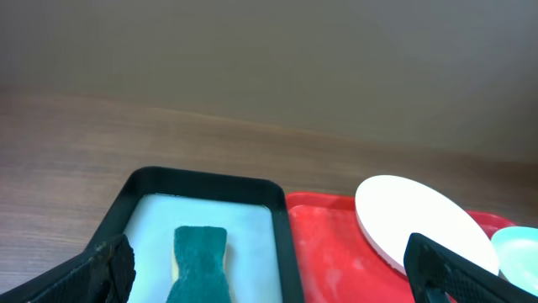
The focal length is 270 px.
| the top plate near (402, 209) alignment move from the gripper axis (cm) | right 20.1, down 18.7 |
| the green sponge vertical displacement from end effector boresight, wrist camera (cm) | down 13.0 |
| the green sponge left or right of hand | left |
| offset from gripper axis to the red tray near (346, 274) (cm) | right 8.7, down 18.5 |
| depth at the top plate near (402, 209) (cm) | 41.2 |
